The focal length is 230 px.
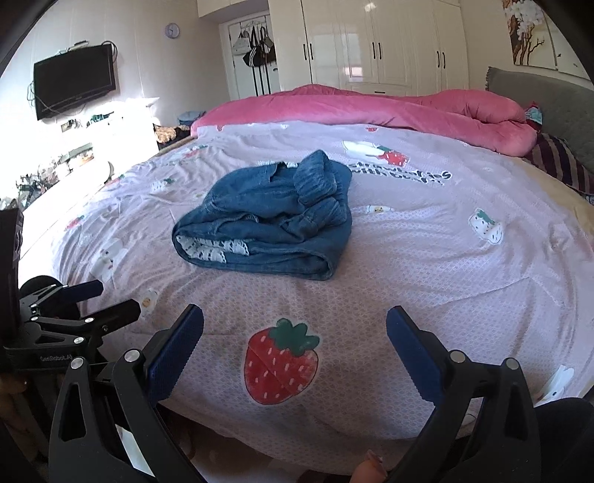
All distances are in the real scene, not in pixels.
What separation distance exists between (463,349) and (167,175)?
636 millimetres

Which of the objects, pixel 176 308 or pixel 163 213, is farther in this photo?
pixel 163 213

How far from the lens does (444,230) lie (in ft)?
0.713

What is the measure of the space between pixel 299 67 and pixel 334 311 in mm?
2897

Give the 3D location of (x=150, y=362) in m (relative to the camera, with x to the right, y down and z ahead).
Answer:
(-0.051, 0.041, 0.060)

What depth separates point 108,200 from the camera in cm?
42.4

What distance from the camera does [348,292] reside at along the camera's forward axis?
0.575 ft

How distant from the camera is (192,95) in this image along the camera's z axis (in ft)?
7.122

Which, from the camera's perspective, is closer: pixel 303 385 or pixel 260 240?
pixel 303 385

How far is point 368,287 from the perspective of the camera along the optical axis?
17.6 centimetres

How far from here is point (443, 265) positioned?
0.578ft

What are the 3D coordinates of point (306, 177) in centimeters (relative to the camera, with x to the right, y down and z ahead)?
(1.1, -6.4, 21.1)

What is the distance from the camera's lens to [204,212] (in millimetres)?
201

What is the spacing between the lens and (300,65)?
2084 mm

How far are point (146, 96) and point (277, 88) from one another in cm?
195.9

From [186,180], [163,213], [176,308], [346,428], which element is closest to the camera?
[346,428]

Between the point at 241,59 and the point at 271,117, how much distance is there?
300.9 centimetres

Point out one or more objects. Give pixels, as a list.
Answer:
- wall TV (74,86)
